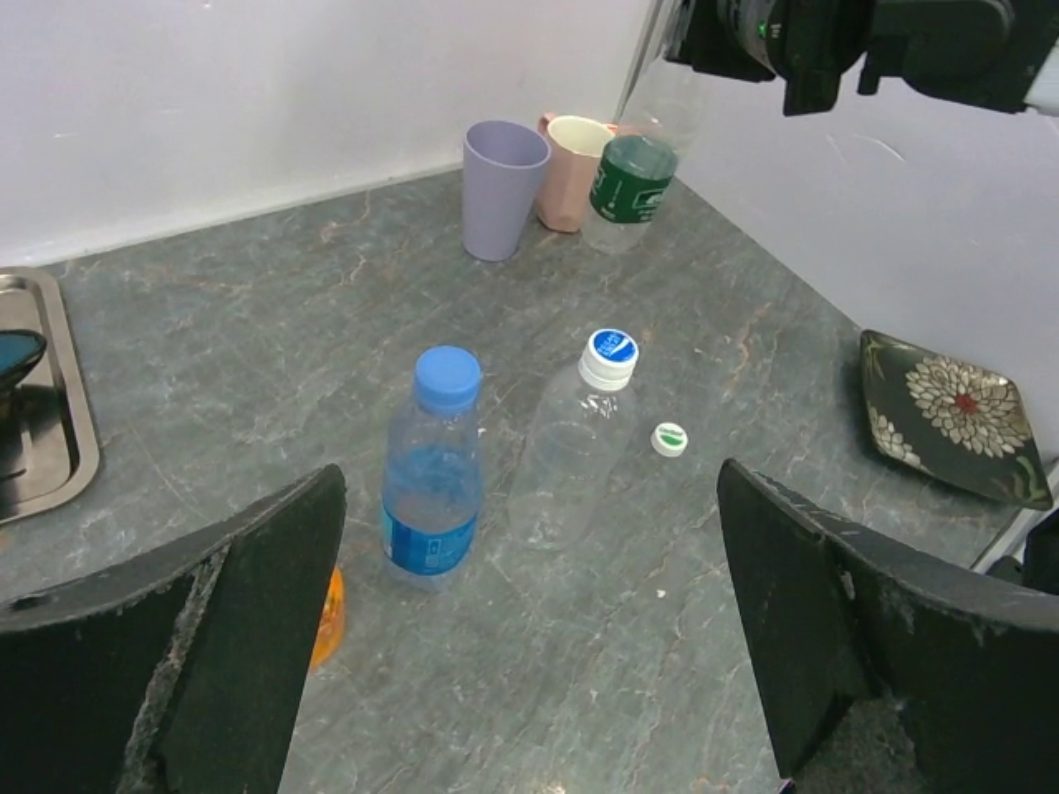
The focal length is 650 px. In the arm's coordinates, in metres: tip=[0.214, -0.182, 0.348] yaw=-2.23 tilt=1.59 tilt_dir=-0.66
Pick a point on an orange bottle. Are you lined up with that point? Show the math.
Orange bottle: pixel (333, 632)
Going straight down, the gripper lands at: (430, 777)
Offset right in the picture ≈ -0.071 m
Offset up in the picture ≈ 0.072 m
Picture right, in the arm's axes = (cos(yaw), sin(yaw)) = (cos(-2.23), sin(-2.23)) = (-0.612, -0.790)
Picture up, in the arm's axes = (-sin(yaw), cos(yaw)) = (0.790, -0.612)
Move = offset right · picture right + offset up · picture up = -0.071 · (-0.612, -0.790) + 0.072 · (0.790, -0.612) = (0.100, 0.012) m
Target = tip + move = (0.214, -0.182) + (0.100, 0.012) = (0.314, -0.170) m
Length of the move = √(0.100² + 0.012²) = 0.101 m
Lined up (within 0.02 m)? 0.101 ≥ 0.02, so no
